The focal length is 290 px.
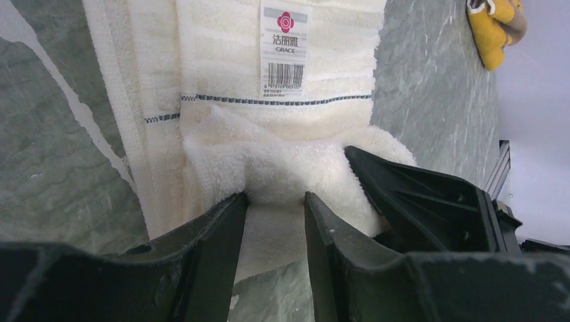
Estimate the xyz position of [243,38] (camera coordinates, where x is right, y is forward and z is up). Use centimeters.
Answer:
(-2.1, 15.0, 6.4)

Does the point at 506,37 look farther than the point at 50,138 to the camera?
Yes

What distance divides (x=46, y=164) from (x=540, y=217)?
35.26 inches

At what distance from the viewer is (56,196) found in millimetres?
111

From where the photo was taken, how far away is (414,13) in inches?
11.45

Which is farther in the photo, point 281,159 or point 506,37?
point 506,37

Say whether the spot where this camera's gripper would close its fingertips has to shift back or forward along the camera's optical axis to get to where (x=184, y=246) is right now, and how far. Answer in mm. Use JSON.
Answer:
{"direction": "back", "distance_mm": 72}

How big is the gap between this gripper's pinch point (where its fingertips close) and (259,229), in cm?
2.0

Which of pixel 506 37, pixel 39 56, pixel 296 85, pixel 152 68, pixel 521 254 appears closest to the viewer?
pixel 521 254

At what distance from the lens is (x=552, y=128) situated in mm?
560

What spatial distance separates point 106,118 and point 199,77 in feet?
0.15

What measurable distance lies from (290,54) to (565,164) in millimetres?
705

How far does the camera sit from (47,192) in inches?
4.28

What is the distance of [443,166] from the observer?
1.247ft

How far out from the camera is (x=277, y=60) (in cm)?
16.2

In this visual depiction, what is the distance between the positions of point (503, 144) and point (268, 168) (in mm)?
684

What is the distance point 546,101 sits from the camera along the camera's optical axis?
0.54m

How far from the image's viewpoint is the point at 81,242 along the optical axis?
117 mm

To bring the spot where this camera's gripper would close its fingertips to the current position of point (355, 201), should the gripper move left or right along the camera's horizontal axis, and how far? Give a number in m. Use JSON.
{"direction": "right", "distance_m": 0.047}

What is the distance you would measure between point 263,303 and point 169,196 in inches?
3.91

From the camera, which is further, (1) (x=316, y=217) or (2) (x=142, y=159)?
(2) (x=142, y=159)

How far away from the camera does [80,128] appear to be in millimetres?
114

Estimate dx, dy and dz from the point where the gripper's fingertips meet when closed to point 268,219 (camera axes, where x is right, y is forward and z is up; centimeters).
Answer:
(-0.2, 0.5, -1.2)

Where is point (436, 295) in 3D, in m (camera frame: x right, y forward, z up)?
(0.016, 0.031, -0.014)

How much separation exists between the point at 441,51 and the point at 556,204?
551mm

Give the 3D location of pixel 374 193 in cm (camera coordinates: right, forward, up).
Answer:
(5.2, 16.5, -1.8)

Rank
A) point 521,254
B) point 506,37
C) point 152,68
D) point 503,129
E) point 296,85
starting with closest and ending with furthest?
point 521,254 < point 152,68 < point 296,85 < point 506,37 < point 503,129
